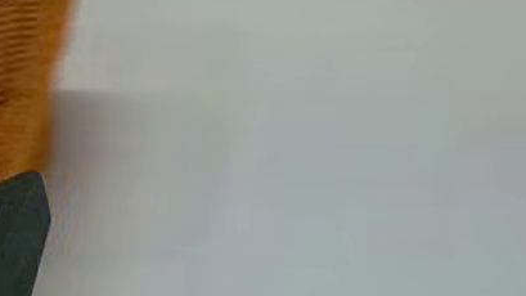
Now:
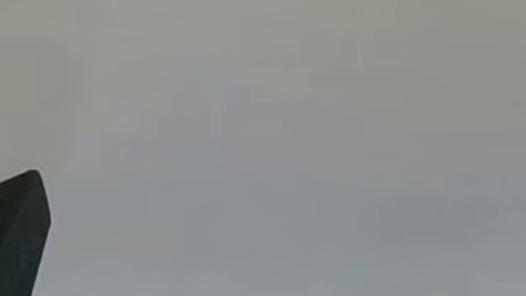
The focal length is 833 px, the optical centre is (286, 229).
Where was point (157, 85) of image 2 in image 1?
[298, 151]
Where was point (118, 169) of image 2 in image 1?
[266, 237]
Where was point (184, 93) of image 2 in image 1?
[322, 160]
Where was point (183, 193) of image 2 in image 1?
[321, 263]
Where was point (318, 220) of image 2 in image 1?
[437, 294]
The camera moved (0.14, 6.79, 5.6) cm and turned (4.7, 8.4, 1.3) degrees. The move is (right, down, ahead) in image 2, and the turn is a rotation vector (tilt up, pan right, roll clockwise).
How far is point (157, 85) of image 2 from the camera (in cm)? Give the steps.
Match in image 1: (298, 151)
Lens distortion: small
With the camera's turn undone = (298, 151) rotated by (-4.7, -8.4, -1.3) degrees = (174, 220)
Parallax in y = 220 - 85 = 135 px
Pixels from centre = 220 - 229 = -9 px
Depth = (focal length · move down - pixels from centre · move ahead) / parallax = (833 · 6.79 - (-9) · 5.6) / 135 = (5656.07 - (-50.4)) / 135 = 5706.47 / 135 = 42.3 cm
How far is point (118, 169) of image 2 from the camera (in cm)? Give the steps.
Match in image 1: (266, 237)
Lens distortion: small
With the camera's turn undone = (266, 237) rotated by (-4.7, -8.4, -1.3) degrees = (143, 308)
Parallax in y = 308 - 169 = 139 px
Pixels from centre = 308 - 229 = 79 px
Depth = (focal length · move down - pixels from centre · move ahead) / parallax = (833 · 6.79 - 79 · 5.6) / 139 = (5656.07 - 442.4) / 139 = 5213.67 / 139 = 37.5 cm
